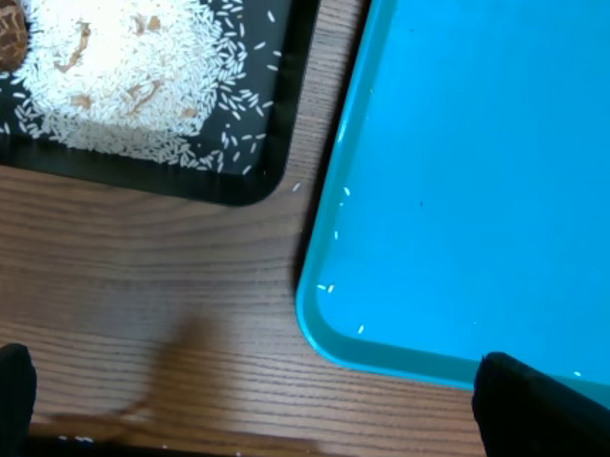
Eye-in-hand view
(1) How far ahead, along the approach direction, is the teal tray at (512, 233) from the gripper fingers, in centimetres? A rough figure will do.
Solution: 19
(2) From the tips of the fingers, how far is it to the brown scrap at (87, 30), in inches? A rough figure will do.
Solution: 9
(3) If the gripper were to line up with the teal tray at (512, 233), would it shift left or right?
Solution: right
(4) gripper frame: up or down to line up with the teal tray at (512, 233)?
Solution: down
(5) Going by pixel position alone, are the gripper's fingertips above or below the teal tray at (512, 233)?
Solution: below
